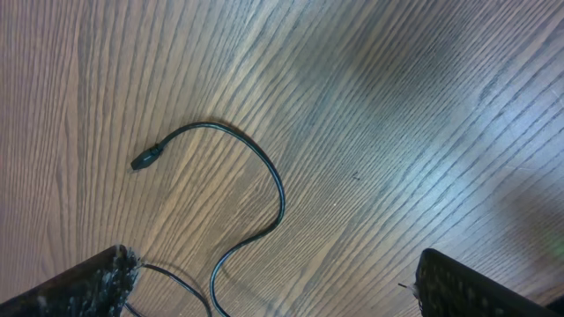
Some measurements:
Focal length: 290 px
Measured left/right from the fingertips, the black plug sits 5in left.
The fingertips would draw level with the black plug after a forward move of 7in.
